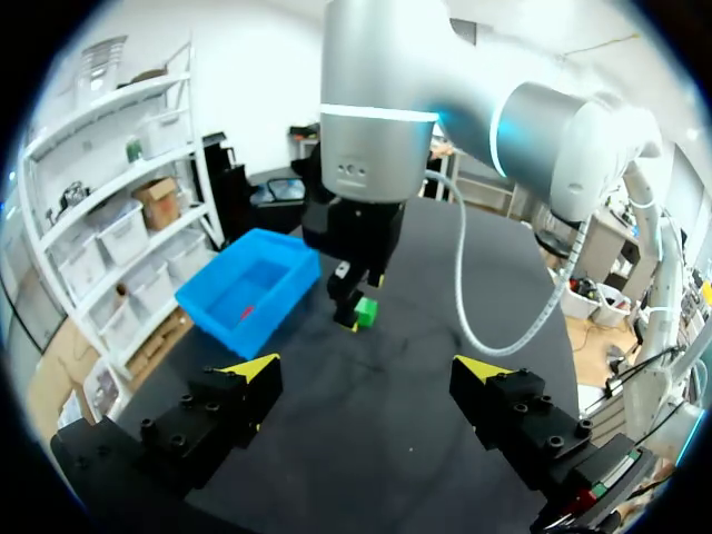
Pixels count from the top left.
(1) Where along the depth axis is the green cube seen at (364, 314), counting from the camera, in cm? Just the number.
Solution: 34.8
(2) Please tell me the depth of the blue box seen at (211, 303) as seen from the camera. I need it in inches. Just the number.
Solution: 14.5
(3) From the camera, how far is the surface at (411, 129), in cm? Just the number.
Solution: 14.1
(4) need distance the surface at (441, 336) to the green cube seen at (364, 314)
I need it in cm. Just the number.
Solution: 12.7
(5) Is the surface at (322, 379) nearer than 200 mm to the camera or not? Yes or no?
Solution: No
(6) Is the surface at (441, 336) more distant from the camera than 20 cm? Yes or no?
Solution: Yes
